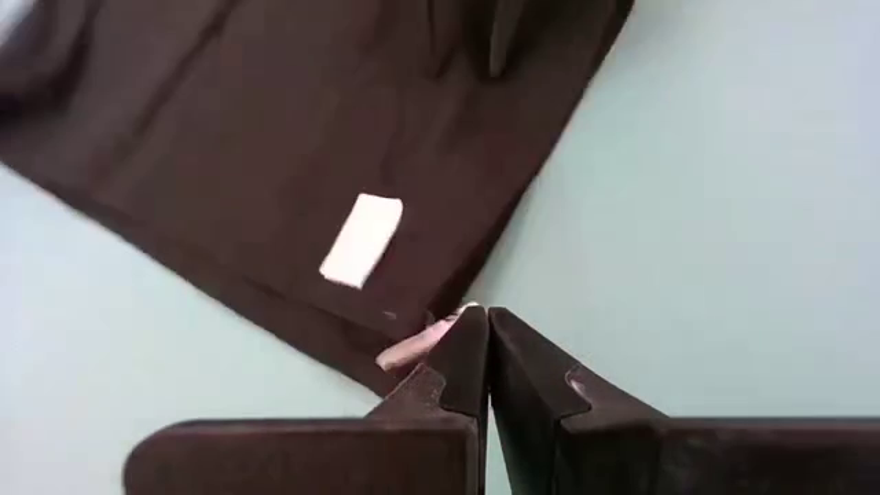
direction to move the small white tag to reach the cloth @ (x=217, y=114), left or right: left
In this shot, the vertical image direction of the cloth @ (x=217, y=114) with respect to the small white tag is up.
